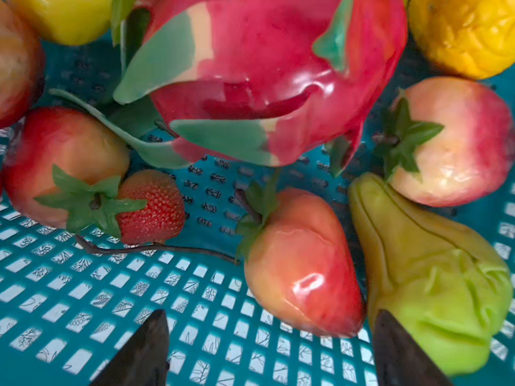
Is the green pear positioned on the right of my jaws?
Yes
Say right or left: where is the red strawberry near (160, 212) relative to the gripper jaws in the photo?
left
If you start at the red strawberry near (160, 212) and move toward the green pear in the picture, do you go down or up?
down
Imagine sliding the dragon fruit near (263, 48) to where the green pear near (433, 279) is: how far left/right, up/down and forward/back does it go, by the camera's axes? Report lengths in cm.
right by 7.0, down by 8.1, forward by 3.2
